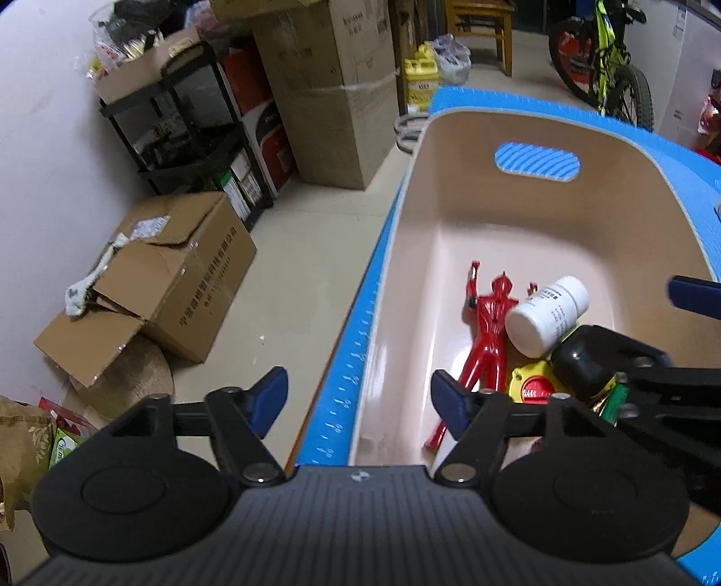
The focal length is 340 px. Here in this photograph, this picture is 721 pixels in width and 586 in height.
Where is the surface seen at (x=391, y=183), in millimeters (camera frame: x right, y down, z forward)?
(96, -369, 1065)

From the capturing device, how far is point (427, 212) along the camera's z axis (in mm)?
263

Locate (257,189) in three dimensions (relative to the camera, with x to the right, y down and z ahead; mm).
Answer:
(-337, -339, 1010)

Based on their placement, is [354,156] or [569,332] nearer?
[569,332]

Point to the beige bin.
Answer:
[408, 280]

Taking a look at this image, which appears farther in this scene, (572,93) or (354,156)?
(572,93)

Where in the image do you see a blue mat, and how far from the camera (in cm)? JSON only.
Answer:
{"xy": [349, 374], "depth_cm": 24.5}

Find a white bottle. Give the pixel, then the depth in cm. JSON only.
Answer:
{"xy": [548, 316], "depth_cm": 19.1}

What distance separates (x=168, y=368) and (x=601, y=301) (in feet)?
2.905

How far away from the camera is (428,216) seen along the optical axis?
274 mm

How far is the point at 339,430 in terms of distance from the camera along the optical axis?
0.226 meters

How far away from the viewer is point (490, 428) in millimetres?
74

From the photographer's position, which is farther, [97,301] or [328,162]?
[328,162]

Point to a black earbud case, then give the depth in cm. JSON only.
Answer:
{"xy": [586, 361], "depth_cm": 17.6}

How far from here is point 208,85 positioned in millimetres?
722

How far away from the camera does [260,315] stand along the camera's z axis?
848mm

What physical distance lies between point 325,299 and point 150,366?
47.6cm

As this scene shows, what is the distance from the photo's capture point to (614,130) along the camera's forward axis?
39.1 centimetres

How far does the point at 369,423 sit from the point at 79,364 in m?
0.700

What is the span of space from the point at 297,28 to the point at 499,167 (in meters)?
0.706

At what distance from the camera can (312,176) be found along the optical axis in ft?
3.553

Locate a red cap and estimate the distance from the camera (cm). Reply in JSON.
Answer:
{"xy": [534, 386], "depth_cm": 19.7}
